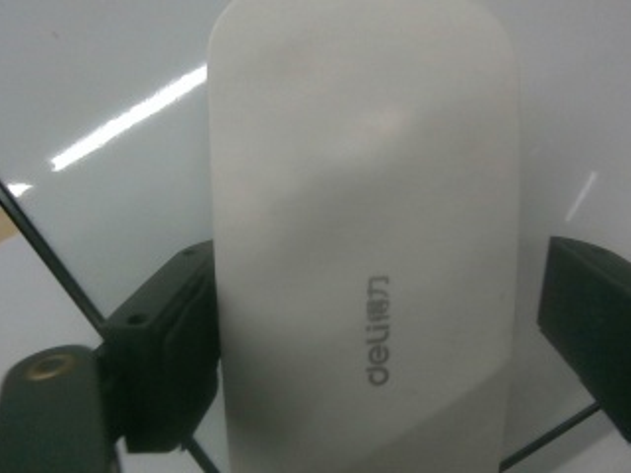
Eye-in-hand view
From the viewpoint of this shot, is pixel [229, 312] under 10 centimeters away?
yes
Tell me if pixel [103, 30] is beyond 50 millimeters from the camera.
yes
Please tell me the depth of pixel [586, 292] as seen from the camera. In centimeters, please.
7.7 centimeters
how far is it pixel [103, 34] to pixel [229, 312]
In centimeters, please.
6.9 centimeters
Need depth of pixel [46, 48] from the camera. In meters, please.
0.098 meters
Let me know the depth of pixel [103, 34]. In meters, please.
0.098 meters
